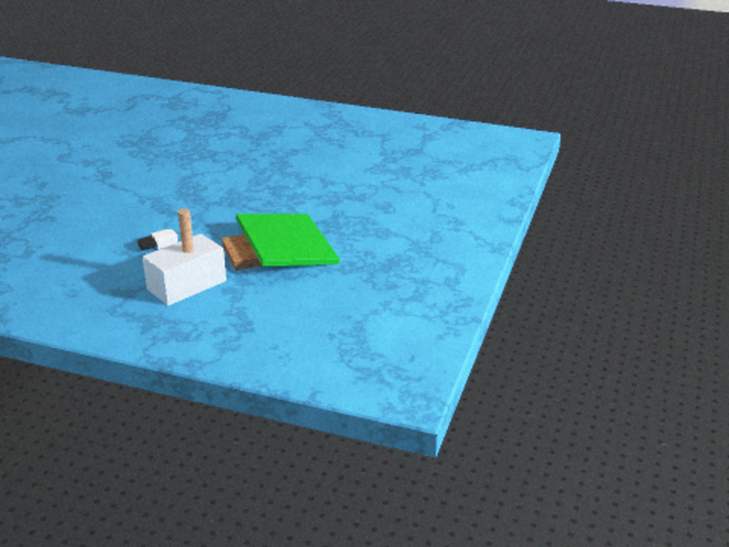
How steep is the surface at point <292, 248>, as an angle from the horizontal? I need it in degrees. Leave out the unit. 11
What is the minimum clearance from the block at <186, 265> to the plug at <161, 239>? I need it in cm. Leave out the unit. 5.8
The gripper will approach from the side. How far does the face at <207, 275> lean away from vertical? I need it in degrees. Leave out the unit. 0
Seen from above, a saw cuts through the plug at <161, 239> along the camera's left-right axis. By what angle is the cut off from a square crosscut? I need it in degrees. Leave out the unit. 57
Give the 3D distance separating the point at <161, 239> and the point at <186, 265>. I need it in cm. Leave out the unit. 10.9
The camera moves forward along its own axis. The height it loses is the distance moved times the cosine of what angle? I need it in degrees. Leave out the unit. 58
